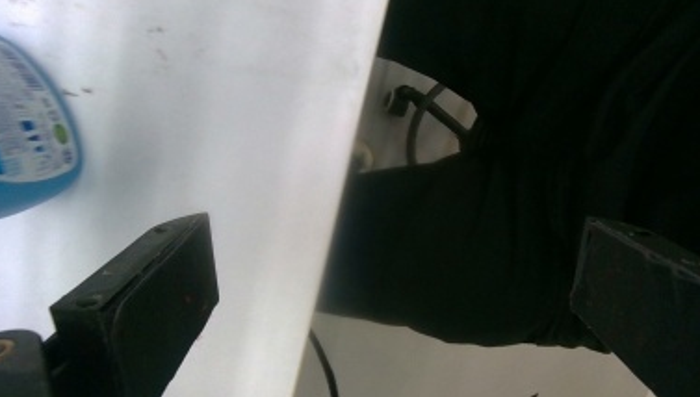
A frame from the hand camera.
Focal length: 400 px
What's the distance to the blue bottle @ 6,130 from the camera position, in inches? Approximately 7.1in.
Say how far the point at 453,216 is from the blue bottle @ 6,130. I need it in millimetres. approx 318mm
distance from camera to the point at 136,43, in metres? It's roughly 0.218m from the lens.
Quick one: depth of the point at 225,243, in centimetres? Looks like 24.8cm.
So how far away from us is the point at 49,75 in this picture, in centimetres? Maybe 21.6cm.
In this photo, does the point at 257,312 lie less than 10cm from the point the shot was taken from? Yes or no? No.
